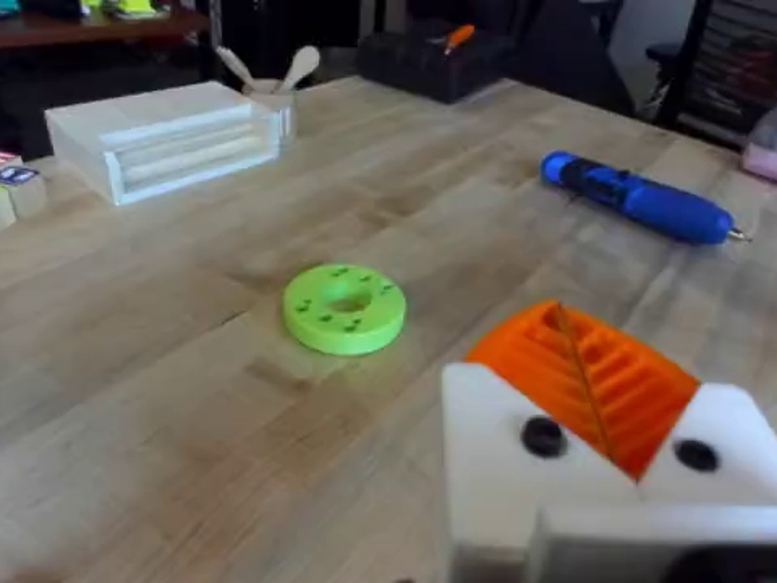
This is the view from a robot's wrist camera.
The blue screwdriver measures 4.2 cm across.
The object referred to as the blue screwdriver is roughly 23.6 cm long.
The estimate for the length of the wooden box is 21.3 cm.
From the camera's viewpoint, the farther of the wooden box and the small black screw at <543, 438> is the wooden box.
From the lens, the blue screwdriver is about 59.4 cm away.
